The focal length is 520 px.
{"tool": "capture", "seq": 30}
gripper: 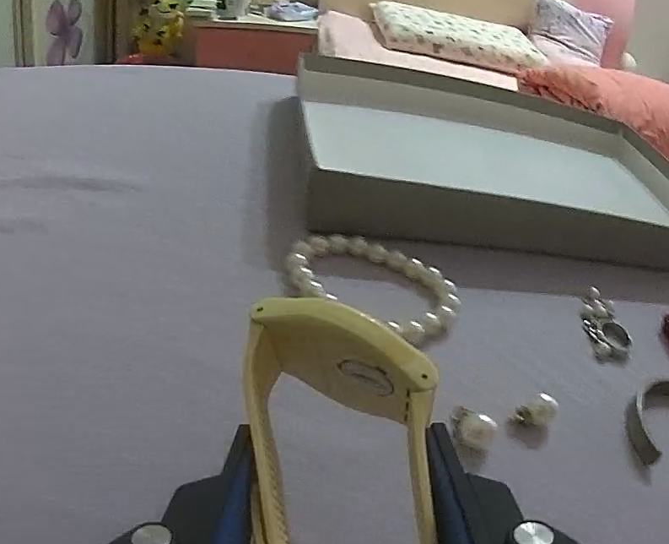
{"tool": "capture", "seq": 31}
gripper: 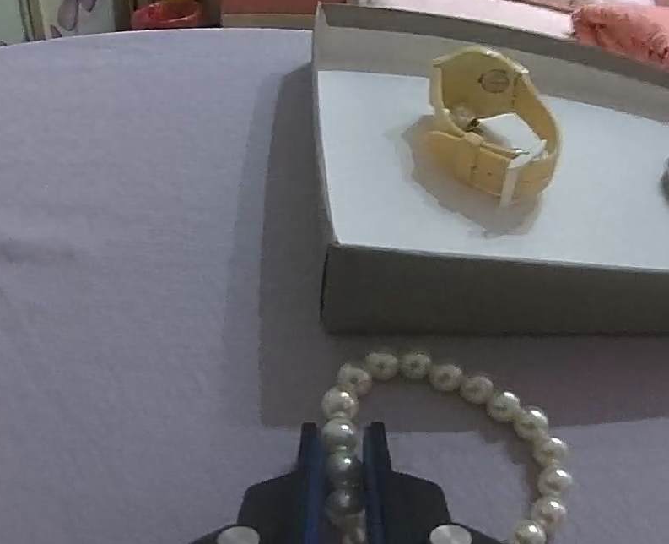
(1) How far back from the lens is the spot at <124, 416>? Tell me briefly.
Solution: Its depth is about 12.9 centimetres.
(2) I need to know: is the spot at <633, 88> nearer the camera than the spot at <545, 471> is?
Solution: nope
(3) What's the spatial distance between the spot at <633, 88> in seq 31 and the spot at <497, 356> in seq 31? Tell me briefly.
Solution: approx 26.2 centimetres
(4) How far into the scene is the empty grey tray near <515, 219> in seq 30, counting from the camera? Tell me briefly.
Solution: 25.8 centimetres from the camera.
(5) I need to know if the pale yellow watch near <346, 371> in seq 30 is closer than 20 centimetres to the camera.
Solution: yep
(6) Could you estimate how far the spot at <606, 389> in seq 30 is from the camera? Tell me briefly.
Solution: I'd estimate 20.3 centimetres.
